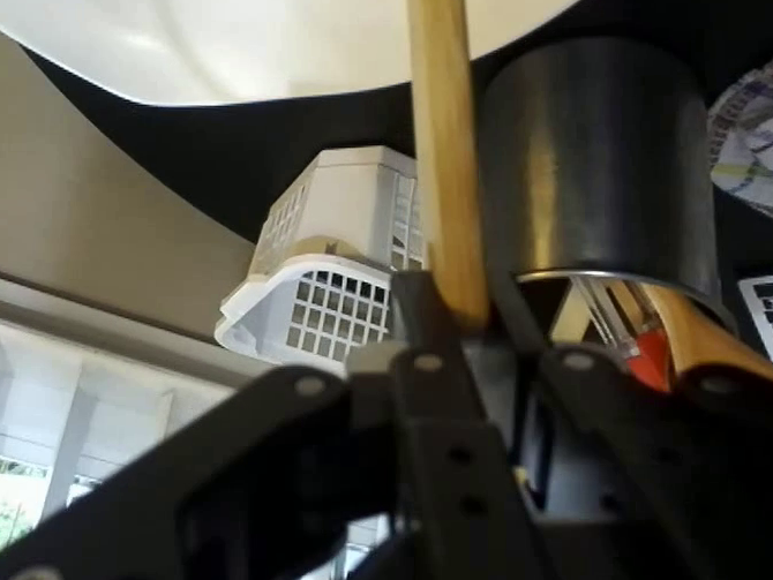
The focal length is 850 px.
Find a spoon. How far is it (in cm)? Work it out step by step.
Position in the image: (440, 46)
Endpoints: (412, 85), (471, 80)
Size in pixels = √((471 − 412)² + (85 − 80)²) = 59 px
True size ≈ 1.1 cm
Distance = focal length × true size / size in pixels = 850 × 1.1 / 59 = 15.8 cm
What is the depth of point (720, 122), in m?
0.500
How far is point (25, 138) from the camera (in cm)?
72.9
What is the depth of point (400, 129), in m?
0.570
